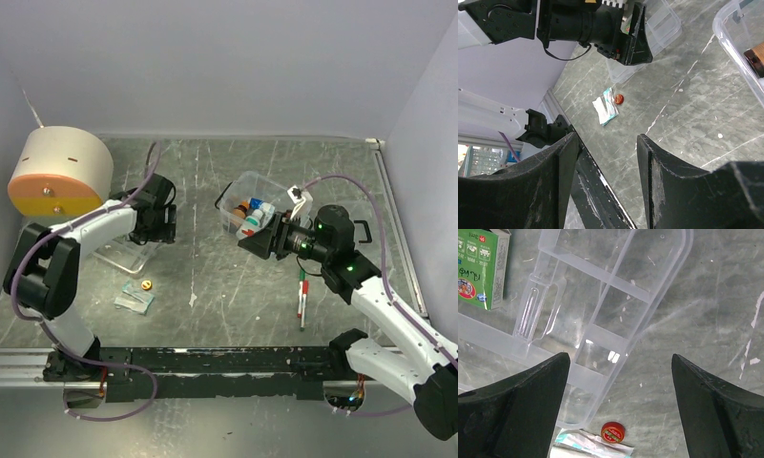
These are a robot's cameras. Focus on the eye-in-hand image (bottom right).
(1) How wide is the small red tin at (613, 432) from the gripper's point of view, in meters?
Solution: approx. 0.026 m
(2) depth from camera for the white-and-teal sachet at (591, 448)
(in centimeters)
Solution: approx. 23.5 cm
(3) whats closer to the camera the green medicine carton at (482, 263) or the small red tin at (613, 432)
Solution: the green medicine carton
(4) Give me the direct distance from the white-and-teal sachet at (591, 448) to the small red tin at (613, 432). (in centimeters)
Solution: approx. 3.7 cm
